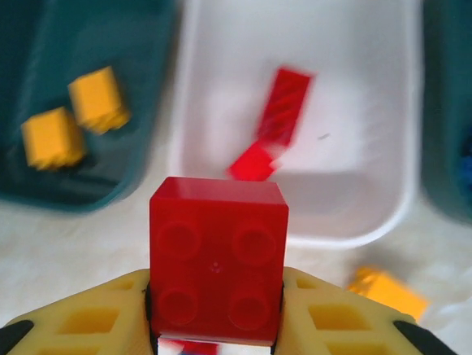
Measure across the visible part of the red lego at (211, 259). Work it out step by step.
Actual size: about 3.1 cm
Edges: (150, 255), (282, 265)
Apparent size = sqrt((282 - 150)^2 + (265 - 255)^2) = 132 px
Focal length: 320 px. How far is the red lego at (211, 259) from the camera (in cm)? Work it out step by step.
Distance = focal length * actual size / apparent size = 320 * 3.1 / 132 = 7.5 cm
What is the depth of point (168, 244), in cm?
7.5
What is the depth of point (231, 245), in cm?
7.4
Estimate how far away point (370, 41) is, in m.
0.274
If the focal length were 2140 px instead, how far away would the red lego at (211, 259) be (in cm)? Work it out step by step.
Distance = focal length * actual size / apparent size = 2140 * 3.1 / 132 = 50.3 cm
